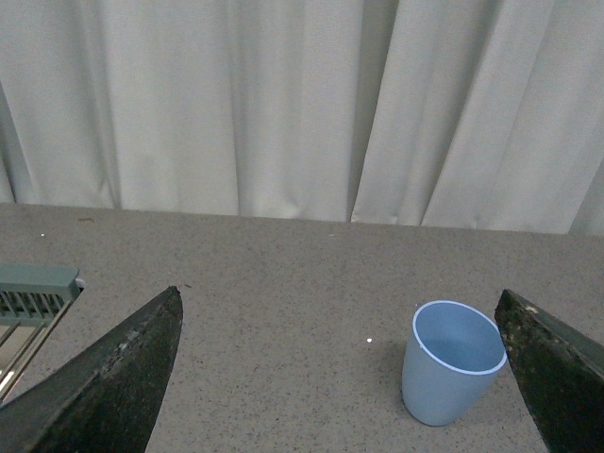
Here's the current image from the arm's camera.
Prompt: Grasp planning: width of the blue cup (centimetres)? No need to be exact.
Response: Around 7 cm

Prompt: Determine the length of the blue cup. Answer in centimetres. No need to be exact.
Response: Around 12 cm

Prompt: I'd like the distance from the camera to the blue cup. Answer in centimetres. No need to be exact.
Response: Around 38 cm

